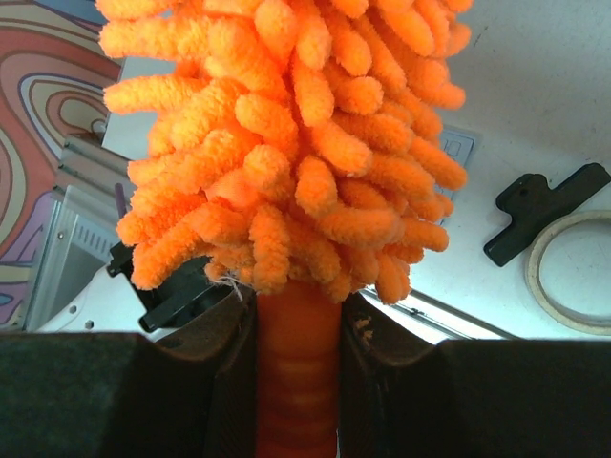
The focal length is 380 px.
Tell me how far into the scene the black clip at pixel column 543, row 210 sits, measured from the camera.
28.7 centimetres
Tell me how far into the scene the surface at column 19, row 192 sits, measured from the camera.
47.2 centimetres
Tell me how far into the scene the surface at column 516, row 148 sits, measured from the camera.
30.1 centimetres
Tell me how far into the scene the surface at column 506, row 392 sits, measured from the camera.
3.2 centimetres
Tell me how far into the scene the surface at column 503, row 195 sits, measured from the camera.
30.0 centimetres
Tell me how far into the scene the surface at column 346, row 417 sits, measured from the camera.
9.9 centimetres
